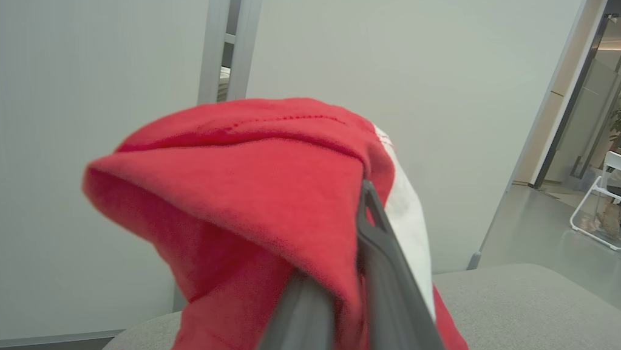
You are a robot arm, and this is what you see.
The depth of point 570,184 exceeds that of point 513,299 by 2689 mm.
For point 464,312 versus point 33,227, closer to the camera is point 464,312.
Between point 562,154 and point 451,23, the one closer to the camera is point 451,23.
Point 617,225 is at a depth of 2090 mm.
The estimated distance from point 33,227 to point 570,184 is 4552 mm.
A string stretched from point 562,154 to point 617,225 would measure 1340 mm.
